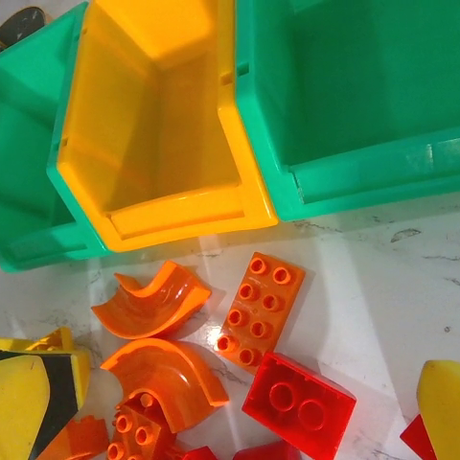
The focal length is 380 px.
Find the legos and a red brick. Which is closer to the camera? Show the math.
Legos: pixel (260, 307), depth ≈ 21.3 cm
Red brick: pixel (298, 402), depth ≈ 17.7 cm
Comparison: 17.7 < 21.3
Answer: red brick
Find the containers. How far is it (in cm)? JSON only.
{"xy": [183, 216], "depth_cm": 22.4}
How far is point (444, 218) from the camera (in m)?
0.19
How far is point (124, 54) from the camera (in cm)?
28.0
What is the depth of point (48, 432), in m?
0.21
